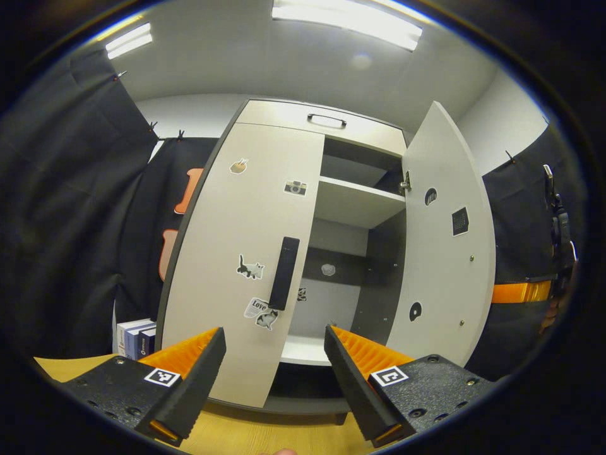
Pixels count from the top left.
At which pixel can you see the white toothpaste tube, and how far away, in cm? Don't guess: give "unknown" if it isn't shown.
unknown
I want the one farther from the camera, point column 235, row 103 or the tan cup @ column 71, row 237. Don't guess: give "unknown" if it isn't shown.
unknown
